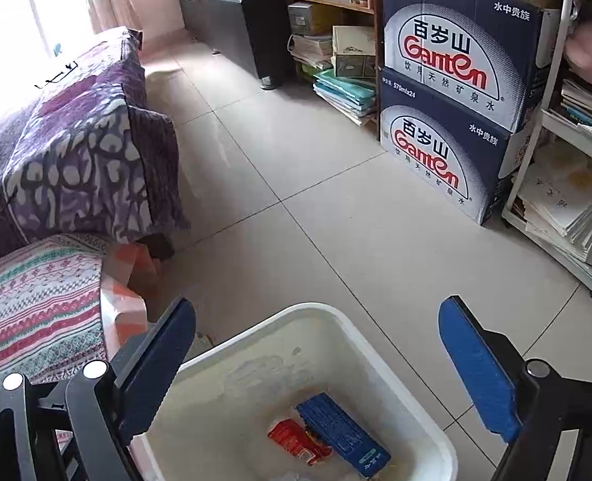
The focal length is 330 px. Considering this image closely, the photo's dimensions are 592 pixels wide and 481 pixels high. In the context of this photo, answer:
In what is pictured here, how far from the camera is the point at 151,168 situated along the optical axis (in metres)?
0.521

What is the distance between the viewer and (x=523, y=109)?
0.419 m

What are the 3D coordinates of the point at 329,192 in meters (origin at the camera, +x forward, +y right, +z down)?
(0.770, 0.078, -0.112)

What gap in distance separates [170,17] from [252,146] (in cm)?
178.4

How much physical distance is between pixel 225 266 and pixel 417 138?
509mm

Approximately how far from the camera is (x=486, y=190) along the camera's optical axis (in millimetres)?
569

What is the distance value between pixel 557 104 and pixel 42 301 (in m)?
0.836

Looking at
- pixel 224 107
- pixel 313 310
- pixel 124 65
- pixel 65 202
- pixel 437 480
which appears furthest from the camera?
pixel 224 107

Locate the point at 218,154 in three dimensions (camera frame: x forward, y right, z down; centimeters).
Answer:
(93.5, -23.2, -25.0)

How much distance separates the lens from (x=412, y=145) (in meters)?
0.715

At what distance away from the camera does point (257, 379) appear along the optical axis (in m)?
0.351

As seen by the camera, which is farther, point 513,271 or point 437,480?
point 513,271

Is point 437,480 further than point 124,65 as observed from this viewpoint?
No

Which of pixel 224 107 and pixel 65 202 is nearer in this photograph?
pixel 65 202

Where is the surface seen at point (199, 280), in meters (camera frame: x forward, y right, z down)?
(0.663, -0.199, 0.085)

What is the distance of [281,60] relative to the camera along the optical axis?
3.497ft

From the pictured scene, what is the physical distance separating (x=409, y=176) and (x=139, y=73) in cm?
77.5

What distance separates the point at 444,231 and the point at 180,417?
0.594m

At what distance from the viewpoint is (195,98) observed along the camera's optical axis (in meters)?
1.235

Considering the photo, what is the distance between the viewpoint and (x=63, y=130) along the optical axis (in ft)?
1.506

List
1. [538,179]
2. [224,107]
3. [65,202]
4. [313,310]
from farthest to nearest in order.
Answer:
1. [224,107]
2. [538,179]
3. [65,202]
4. [313,310]

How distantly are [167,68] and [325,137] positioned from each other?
1249mm

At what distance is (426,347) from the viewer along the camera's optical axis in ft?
1.674
